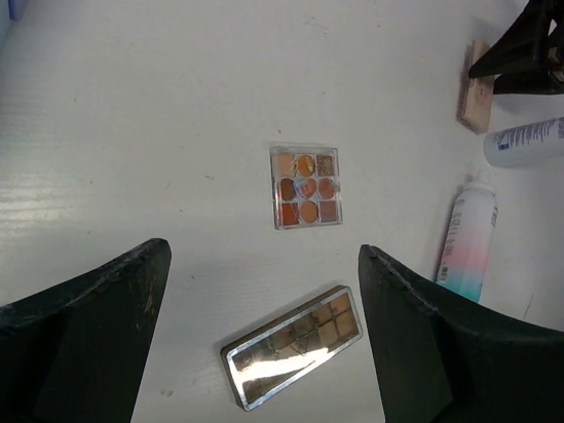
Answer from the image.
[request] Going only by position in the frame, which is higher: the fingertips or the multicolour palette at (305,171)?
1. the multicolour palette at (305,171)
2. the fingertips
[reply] 1
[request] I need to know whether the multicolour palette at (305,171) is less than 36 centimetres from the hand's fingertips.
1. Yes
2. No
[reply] 1
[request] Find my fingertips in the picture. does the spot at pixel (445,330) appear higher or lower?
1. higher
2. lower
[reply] 2
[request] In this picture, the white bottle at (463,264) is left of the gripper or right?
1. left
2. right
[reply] 2
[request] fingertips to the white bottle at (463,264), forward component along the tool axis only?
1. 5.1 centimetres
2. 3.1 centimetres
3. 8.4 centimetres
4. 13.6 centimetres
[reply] 4
